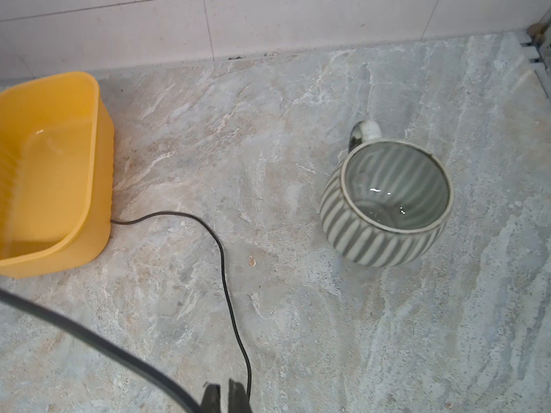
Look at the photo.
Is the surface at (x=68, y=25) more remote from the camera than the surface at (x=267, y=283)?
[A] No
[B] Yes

B

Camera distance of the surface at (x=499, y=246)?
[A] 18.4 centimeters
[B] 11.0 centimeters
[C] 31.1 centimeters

C

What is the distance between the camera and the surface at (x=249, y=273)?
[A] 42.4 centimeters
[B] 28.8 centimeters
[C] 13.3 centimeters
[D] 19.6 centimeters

B

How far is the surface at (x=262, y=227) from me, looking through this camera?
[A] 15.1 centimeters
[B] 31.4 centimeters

B

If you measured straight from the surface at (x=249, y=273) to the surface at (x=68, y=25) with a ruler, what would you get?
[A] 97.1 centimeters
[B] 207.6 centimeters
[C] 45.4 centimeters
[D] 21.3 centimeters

C

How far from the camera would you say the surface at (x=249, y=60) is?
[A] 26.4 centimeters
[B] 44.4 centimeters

B

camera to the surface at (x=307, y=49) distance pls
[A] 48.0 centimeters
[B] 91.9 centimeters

A

